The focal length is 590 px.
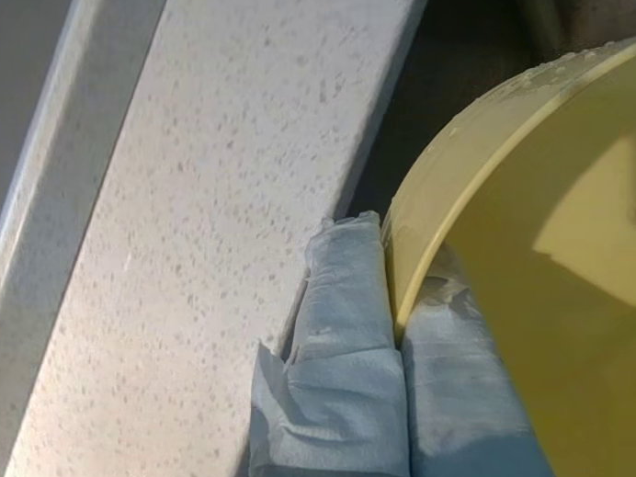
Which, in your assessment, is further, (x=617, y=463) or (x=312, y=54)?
(x=312, y=54)

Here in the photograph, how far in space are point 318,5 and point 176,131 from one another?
0.340 ft

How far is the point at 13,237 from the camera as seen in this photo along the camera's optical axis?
33.3 cm

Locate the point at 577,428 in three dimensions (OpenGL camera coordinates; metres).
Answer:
(0.080, -0.059, -0.179)

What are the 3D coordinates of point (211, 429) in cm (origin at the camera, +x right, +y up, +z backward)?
(-5.4, -9.8, -30.1)

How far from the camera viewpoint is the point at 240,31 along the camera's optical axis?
0.33 m

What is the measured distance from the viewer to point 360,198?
1.005ft

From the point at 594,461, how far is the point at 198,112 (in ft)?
0.85

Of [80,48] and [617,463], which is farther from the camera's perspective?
[80,48]

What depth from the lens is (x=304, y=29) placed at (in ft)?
1.03

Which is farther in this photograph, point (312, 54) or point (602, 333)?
point (312, 54)

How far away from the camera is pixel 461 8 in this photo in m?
0.34

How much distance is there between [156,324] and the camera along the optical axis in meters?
0.33

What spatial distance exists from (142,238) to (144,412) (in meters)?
0.10

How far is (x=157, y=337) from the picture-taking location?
12.80 inches

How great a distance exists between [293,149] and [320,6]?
7.5 centimetres

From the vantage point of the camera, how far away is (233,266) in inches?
12.26

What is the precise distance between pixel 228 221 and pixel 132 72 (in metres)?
0.11

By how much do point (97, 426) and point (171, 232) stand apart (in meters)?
0.12

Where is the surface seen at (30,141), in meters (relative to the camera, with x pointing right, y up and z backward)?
(-0.160, 0.053, -0.337)

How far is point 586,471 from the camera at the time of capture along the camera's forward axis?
17.2cm
